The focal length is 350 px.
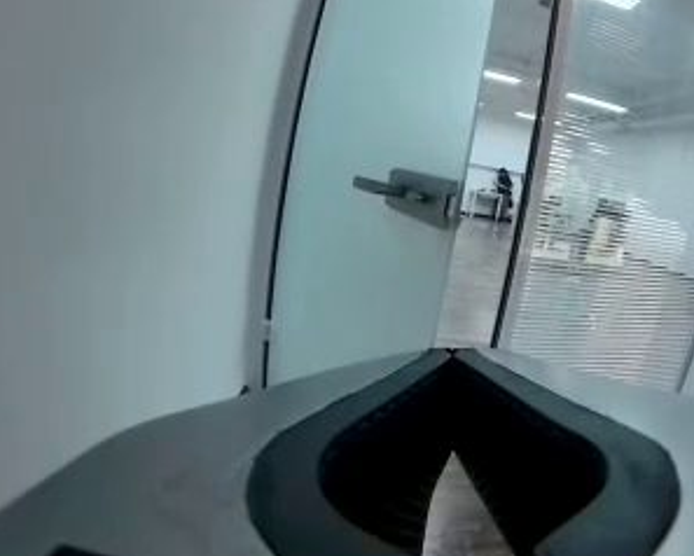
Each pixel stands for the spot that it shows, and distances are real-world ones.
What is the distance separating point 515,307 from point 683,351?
1.041m

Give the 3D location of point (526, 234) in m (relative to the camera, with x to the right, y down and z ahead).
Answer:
(0.666, -0.140, 1.204)

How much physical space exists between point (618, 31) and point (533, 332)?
4.358 ft

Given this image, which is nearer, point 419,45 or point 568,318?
point 419,45

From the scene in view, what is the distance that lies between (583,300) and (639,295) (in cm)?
30.0

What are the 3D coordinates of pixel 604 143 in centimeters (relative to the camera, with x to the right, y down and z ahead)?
(99.1, -48.5, 105.9)

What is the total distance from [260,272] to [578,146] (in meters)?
1.302

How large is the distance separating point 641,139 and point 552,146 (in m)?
0.435

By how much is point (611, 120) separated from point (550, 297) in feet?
2.544

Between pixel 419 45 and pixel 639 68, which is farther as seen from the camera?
pixel 639 68

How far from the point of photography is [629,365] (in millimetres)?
1368

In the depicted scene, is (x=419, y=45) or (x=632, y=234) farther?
(x=632, y=234)

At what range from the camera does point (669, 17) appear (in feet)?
2.684

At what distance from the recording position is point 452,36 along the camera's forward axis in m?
0.465

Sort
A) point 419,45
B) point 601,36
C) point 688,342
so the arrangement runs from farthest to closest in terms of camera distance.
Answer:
point 688,342 > point 601,36 > point 419,45

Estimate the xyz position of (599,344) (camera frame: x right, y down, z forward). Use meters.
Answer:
(1.077, 0.359, 1.343)

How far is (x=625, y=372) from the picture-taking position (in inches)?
54.35

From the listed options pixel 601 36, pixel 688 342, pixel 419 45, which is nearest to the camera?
pixel 419 45

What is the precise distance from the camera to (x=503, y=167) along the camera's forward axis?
1.150 meters

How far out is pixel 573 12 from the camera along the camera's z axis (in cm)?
90.3

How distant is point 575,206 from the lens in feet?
3.791

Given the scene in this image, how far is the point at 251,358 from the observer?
148.7 centimetres

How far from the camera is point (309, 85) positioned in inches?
44.02
